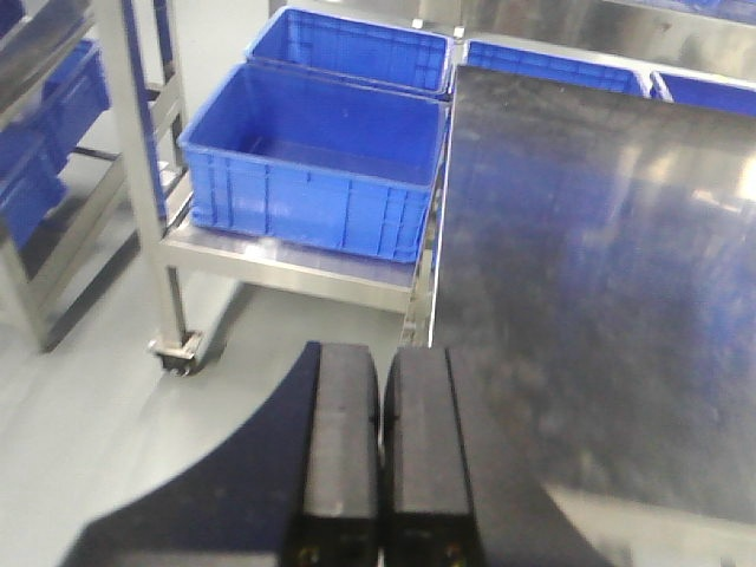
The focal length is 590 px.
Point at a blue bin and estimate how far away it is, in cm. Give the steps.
Pixel: (32, 189)
Edges: (33, 132), (33, 233)
Span in pixels = 233 − 132 = 101 px
Physical span ≈ 21.3 cm
Distance = focal length × physical span ÷ span in pixels = 590 × 21.3 ÷ 101 = 124.4 cm
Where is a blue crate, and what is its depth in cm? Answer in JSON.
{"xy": [264, 129], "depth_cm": 125.1}
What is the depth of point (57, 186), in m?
1.34
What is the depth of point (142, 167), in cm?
88.4
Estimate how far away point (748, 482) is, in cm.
32.1
